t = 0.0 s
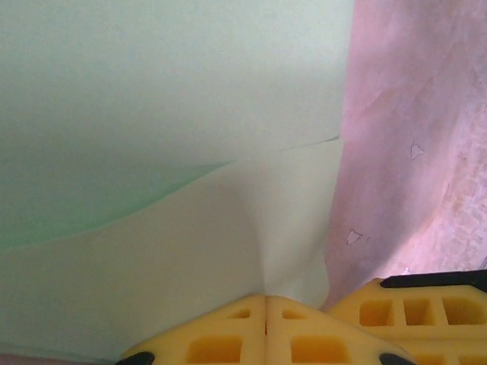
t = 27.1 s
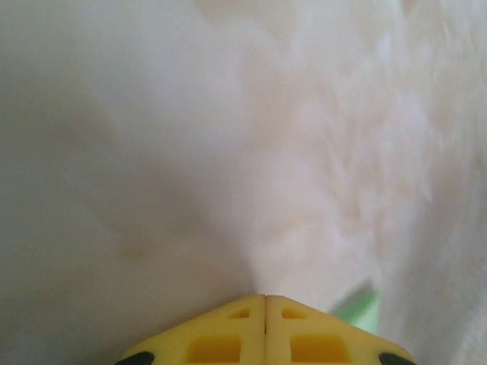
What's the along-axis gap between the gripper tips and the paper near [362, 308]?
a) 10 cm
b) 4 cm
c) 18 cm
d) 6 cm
b)
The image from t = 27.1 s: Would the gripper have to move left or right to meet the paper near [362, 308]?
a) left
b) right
b)
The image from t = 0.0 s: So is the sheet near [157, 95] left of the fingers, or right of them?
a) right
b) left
b)
